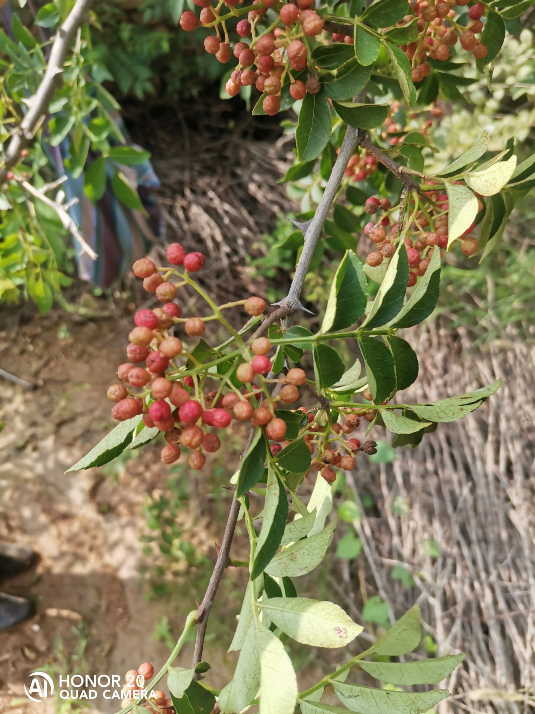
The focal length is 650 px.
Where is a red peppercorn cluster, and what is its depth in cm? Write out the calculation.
Location: (415, 233)
Edges: (367, 235), (474, 228)
Apparent size = √((474 − 367)² + (235 − 228)²) = 107 px
Real size ≈ 3.2 cm
Distance = focal length × real size / apparent size = 650 × 3.2 / 107 = 19.4 cm
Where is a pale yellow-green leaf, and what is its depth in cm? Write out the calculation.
Location: (311, 621)
Edges: (257, 604), (359, 634)
Apparent size = √((359 − 257)² + (634 − 604)²) = 106 px
Real size ≈ 2.6 cm
Distance = focal length × real size / apparent size = 650 × 2.6 / 106 = 15.9 cm
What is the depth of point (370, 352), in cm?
16.2
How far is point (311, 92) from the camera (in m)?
0.18
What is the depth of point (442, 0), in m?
0.20
